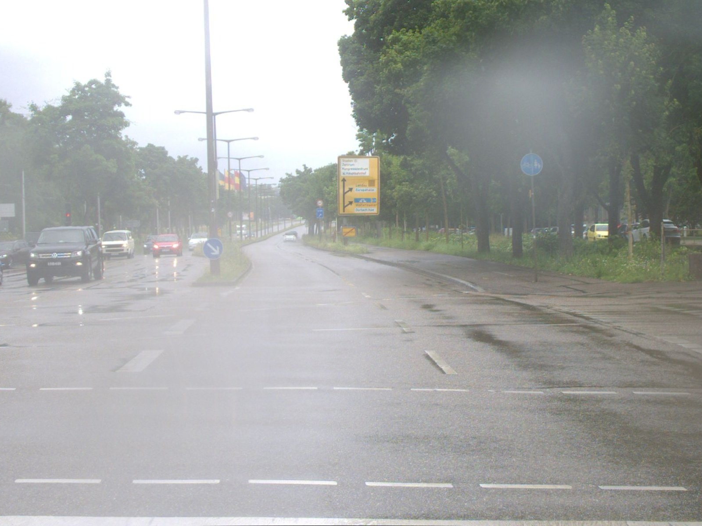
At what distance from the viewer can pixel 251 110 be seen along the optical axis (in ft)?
137

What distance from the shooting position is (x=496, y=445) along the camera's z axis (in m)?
10.8

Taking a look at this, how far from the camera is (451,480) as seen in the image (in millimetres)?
9230

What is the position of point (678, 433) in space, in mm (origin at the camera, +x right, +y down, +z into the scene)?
(2550, 1324, 11774)

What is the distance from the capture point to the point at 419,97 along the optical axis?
5883 centimetres

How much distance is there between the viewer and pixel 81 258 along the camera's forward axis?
46721 millimetres

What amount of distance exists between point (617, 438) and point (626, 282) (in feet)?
90.7

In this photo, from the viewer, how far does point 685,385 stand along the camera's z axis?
15035mm

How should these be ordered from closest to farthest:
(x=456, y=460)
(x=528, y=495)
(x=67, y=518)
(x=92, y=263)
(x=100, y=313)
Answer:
1. (x=67, y=518)
2. (x=528, y=495)
3. (x=456, y=460)
4. (x=100, y=313)
5. (x=92, y=263)

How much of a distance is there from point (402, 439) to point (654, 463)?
189 centimetres

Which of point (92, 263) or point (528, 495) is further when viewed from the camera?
point (92, 263)

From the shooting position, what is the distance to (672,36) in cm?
4863

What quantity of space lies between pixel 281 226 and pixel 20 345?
2309cm

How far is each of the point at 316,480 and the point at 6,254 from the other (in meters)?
39.8

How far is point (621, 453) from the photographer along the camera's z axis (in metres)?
10.7

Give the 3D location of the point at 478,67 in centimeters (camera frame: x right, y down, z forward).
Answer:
(403, -617, 4784)

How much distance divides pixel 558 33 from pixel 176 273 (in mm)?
13894

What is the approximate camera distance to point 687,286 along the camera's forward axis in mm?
35275

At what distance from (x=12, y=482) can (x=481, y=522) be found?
293 centimetres

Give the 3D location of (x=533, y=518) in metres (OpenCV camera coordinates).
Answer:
(0.98, 1.37, 8.13)

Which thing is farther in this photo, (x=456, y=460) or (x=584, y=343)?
(x=584, y=343)

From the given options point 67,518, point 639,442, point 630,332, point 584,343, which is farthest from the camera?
point 630,332

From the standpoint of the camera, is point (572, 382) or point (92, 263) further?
point (92, 263)
